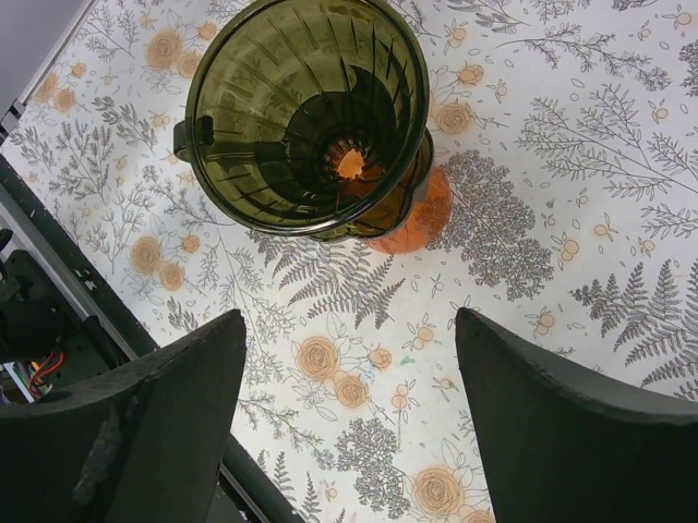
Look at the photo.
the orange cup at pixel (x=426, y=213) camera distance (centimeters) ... 36
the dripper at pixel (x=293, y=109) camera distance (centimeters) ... 22
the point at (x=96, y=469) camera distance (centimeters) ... 6
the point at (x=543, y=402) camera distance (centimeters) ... 8
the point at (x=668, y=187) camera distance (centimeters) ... 31
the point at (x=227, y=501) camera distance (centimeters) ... 40
